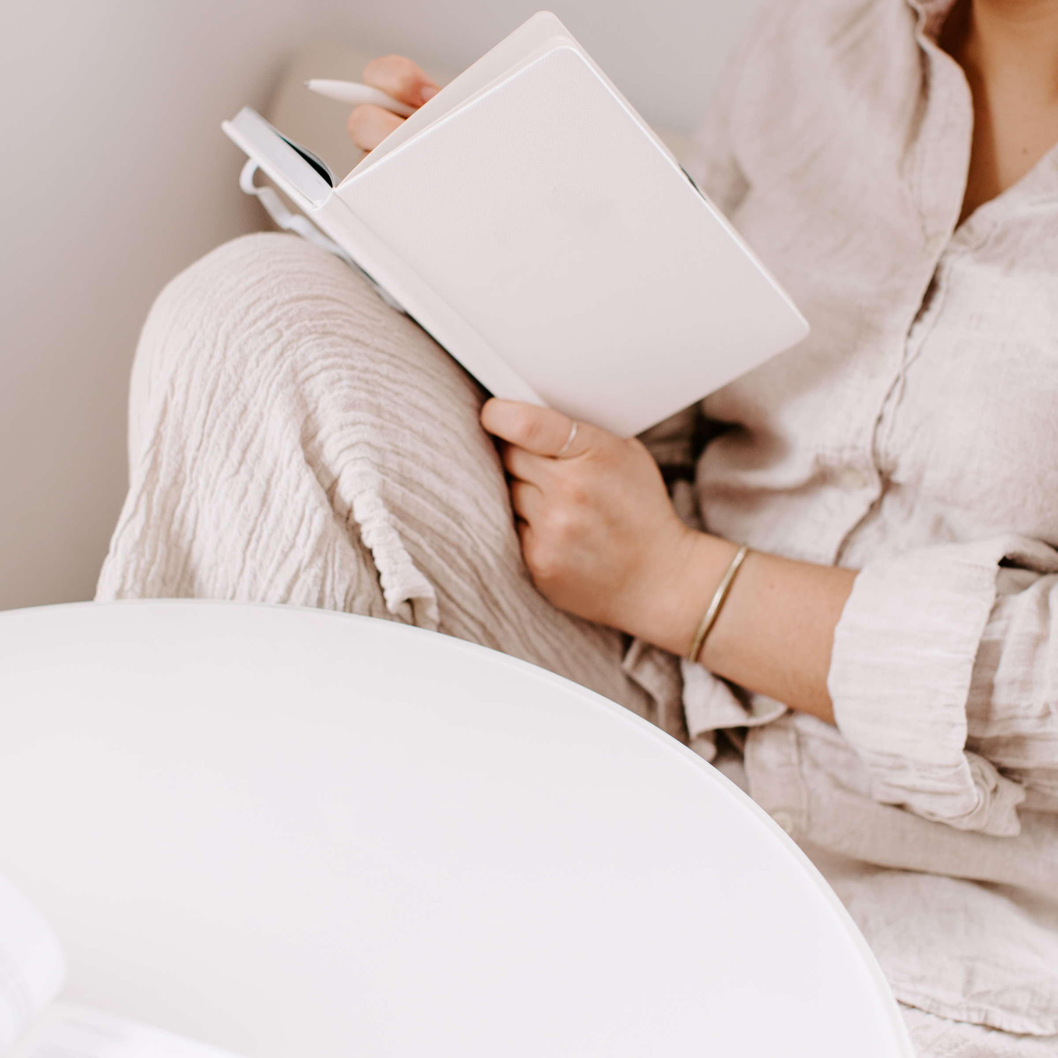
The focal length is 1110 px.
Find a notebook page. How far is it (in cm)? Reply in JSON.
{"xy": [475, 80], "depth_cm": 52.7}
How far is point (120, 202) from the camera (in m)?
0.79
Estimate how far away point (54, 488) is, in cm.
77.5
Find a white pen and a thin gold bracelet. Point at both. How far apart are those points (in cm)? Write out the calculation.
White pen: pixel (359, 95), depth ≈ 63.0 cm
Thin gold bracelet: pixel (715, 604), depth ≈ 65.5 cm
Gap in the image plane ≈ 35.5 cm
Depth gap = 65.5 − 63.0 = 2.5 cm
Total distance = √(gap in the image plane² + depth gap²) = √(35.5² + 2.5²) = 35.6 cm
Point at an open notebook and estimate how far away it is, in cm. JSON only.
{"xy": [545, 236], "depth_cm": 54.1}
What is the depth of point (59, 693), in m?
0.44
